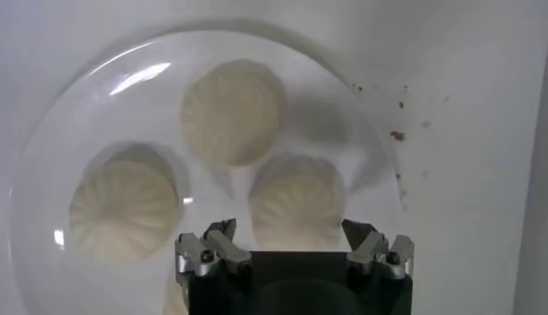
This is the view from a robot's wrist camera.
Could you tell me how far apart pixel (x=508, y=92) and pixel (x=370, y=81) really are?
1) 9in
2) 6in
2
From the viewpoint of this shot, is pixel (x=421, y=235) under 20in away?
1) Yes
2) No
1
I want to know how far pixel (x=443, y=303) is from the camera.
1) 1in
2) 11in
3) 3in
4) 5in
2
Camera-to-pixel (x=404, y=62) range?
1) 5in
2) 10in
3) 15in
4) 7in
2
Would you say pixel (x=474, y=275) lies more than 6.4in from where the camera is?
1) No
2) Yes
2
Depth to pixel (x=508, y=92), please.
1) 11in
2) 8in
1
